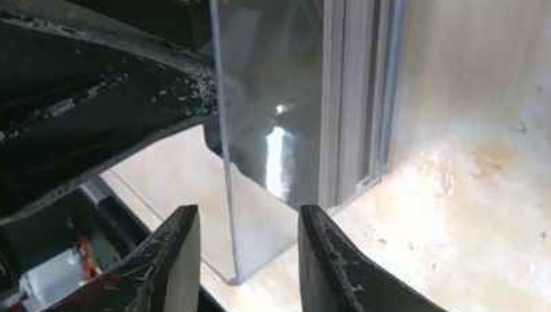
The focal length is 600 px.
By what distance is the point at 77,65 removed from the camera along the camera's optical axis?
0.484 feet

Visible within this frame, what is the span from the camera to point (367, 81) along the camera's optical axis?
0.16 m

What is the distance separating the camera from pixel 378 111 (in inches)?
6.79

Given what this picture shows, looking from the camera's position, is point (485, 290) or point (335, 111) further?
point (485, 290)

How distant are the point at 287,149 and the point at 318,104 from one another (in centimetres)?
1.3

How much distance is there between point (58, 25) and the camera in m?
0.13

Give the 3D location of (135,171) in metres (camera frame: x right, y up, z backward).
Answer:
(-0.090, -0.010, -0.383)

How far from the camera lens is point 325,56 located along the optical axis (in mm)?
141

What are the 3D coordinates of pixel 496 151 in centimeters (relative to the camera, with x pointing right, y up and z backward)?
(5.8, 0.1, -15.8)

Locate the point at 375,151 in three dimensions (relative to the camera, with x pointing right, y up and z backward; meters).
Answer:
(0.030, 0.001, -0.182)

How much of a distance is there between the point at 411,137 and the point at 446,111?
0.057ft

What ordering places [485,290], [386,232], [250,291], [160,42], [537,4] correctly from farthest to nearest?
[250,291] > [386,232] > [485,290] > [160,42] > [537,4]

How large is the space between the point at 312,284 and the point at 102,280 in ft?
0.13

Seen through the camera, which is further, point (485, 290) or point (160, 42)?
point (485, 290)

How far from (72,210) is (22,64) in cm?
39.4

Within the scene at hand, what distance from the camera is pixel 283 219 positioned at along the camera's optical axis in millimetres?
162

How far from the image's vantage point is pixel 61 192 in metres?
0.16

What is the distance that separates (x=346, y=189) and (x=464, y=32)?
0.185 ft

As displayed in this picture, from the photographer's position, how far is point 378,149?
0.598ft

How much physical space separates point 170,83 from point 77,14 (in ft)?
0.10

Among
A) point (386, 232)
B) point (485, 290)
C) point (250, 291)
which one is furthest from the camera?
point (250, 291)

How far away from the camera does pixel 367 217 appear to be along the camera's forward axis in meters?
0.21

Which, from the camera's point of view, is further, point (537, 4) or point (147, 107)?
point (147, 107)
